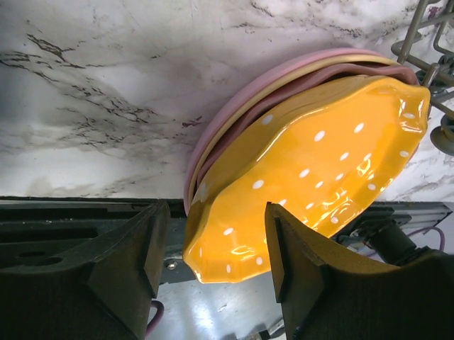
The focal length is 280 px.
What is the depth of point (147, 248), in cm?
10.8
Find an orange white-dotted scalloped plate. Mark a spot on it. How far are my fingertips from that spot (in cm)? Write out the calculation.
Where the fingertips would meet: at (216, 208), depth ≈ 14.9 cm
Orange white-dotted scalloped plate: at (323, 152), depth ≈ 18.3 cm
Forward = object depth − fingertip depth = 18.3 − 14.9 = 3.4 cm
Right of the fingertips ≈ 6.9 cm
Down from the fingertips ≈ -3.3 cm
Total distance = √(forward² + right² + down²) = √(3.4² + 6.9² + (-3.3)²) = 8.4 cm
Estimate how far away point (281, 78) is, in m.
0.153
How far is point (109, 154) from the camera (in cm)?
18.1
